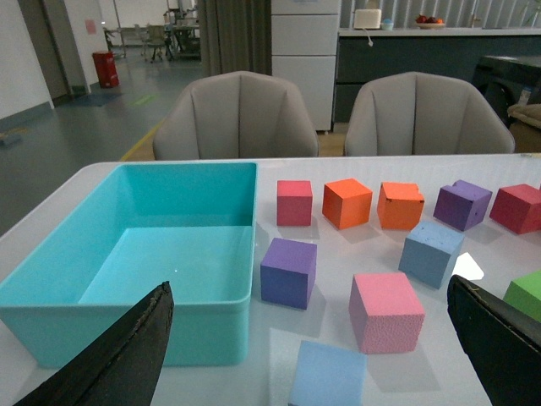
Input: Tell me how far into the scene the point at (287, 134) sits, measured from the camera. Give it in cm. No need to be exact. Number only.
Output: 97
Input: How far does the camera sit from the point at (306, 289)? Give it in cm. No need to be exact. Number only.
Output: 40
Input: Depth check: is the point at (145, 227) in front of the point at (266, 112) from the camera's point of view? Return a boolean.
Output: true
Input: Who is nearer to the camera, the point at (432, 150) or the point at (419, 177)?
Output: point at (419, 177)
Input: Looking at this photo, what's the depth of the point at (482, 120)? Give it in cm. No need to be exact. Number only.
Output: 96
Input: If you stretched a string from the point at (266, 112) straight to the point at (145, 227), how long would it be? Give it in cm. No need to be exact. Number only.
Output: 57
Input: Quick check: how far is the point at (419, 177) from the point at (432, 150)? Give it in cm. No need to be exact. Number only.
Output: 35
